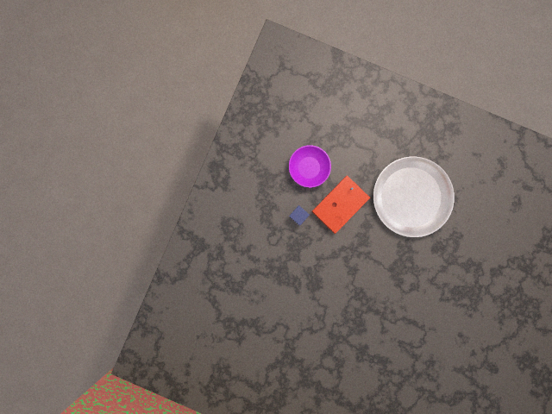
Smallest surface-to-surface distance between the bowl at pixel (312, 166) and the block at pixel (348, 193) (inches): 1.3 inches
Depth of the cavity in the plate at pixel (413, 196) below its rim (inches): 0.9 inches
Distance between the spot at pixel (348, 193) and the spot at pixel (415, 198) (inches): 7.7 inches
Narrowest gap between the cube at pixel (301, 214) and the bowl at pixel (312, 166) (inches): 2.1 inches
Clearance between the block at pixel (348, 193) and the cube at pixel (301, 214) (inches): 0.5 inches
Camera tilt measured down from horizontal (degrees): 87 degrees
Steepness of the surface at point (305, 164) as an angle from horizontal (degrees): 0 degrees
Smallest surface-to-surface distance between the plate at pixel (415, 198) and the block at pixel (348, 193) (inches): 0.3 inches
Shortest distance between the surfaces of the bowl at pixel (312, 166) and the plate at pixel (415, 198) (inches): 5.1 inches
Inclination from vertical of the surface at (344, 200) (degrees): 90 degrees
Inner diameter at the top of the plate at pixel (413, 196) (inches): 8.7 inches
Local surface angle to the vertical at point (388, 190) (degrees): 90 degrees
